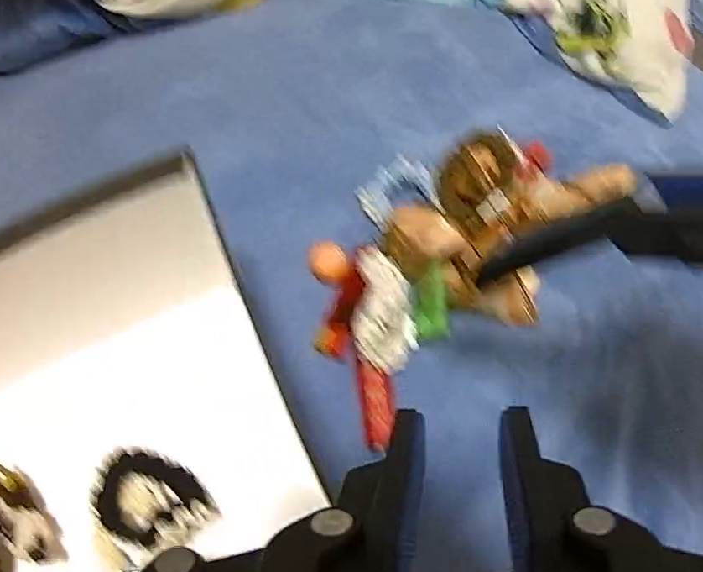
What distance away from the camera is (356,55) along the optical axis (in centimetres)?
52.2

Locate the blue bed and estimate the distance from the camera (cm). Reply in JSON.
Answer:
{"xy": [273, 79], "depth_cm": 49.8}

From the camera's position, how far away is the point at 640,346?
306mm

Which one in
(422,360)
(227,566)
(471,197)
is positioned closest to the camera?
(227,566)

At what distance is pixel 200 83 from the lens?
50.4 centimetres

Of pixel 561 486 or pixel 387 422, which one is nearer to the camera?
pixel 561 486

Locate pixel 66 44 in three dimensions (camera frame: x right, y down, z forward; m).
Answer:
(-0.403, -0.314, 0.567)

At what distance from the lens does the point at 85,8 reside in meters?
0.541

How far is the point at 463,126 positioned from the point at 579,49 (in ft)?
0.581

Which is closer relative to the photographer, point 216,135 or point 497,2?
point 216,135

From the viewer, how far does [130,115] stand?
0.479 meters

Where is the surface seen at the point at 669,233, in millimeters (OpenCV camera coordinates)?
(91, -16, 128)

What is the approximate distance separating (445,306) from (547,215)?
0.320 feet

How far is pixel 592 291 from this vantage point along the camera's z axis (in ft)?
1.091

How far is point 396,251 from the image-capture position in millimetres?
321

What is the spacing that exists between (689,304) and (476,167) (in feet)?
0.621

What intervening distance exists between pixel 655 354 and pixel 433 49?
400mm

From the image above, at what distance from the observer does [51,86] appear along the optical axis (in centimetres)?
53.8
